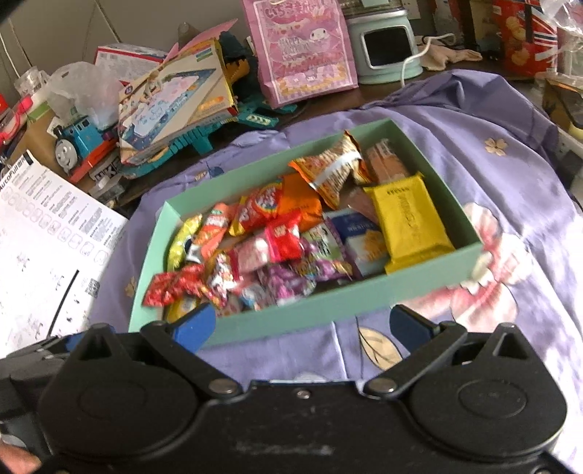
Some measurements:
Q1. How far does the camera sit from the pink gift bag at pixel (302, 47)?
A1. 44.3 cm

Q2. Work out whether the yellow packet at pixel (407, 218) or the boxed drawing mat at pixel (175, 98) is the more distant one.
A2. The boxed drawing mat

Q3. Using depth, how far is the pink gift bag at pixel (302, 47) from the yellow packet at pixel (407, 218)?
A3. 42.7 cm

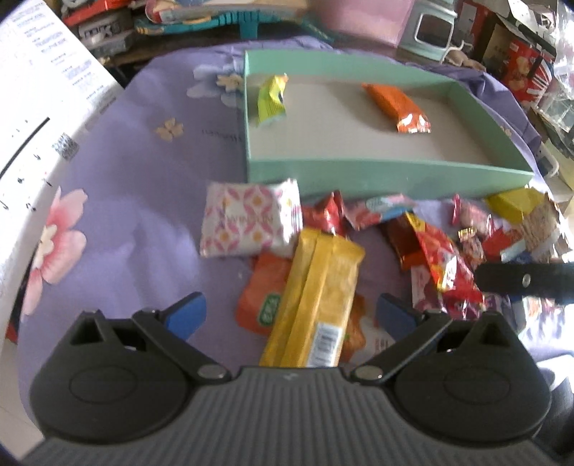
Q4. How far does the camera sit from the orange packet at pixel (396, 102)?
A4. 32.8 cm

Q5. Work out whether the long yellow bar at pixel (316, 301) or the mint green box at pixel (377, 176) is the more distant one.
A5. The mint green box

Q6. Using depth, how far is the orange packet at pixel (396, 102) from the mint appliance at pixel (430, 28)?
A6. 44.6 cm

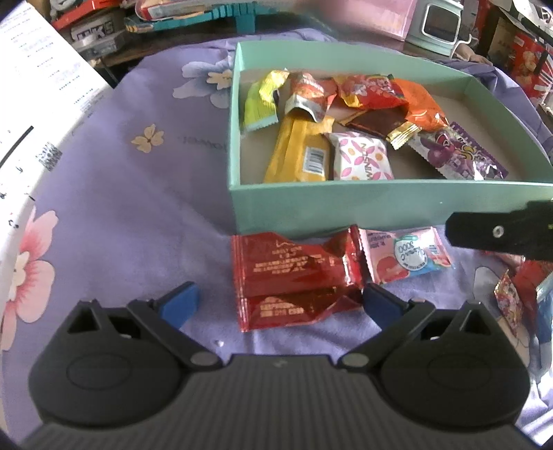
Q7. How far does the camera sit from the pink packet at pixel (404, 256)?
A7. 16.0 cm

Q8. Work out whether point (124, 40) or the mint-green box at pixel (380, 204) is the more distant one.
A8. Point (124, 40)

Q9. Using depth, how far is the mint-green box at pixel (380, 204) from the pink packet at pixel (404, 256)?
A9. 4.2 cm

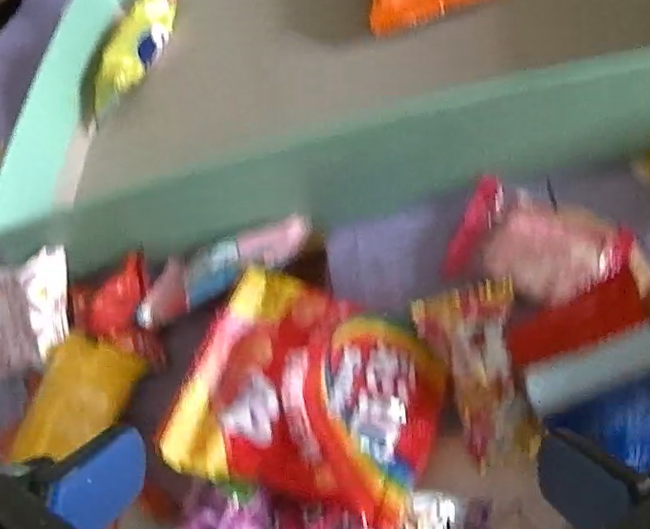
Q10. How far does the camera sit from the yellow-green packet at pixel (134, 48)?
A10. 35.8 cm

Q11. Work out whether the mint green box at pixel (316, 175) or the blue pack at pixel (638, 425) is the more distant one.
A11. The mint green box

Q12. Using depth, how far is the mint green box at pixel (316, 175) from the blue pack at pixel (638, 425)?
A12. 14.3 cm

